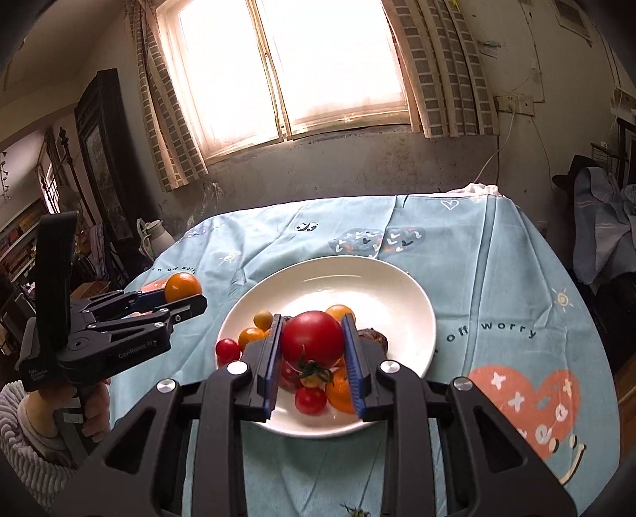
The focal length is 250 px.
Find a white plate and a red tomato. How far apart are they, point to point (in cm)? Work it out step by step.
White plate: at (385, 298), depth ~ 30.1 cm
Red tomato: at (312, 331), depth ~ 10.6 cm
Offset across the image ~ 9.3 cm
Depth offset = 30.1 - 10.6 = 19.5 cm
Total distance = sqrt(offset across the image**2 + depth offset**2) = sqrt(9.3**2 + 19.5**2) = 21.6 cm
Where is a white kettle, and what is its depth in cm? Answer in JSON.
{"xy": [155, 239], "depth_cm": 97.1}
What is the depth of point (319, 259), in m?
0.370
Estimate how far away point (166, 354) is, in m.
0.309
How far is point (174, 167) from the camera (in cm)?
102.2
